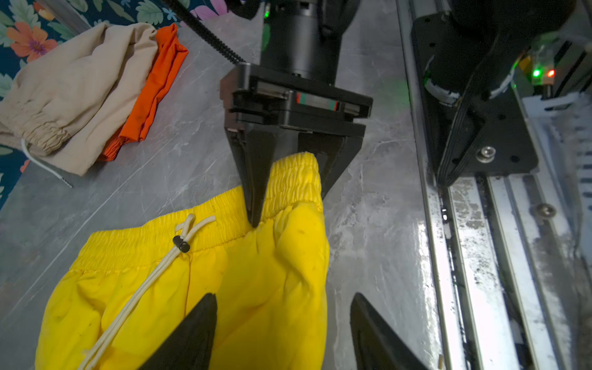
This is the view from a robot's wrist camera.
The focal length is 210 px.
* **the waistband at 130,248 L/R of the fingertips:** left
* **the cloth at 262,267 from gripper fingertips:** 64 mm
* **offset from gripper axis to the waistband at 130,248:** 176 mm left and 79 mm down
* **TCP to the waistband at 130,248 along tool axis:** 126 mm
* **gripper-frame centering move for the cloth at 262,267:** 15 mm left and 33 mm down
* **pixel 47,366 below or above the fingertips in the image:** below
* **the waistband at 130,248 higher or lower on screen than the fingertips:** higher
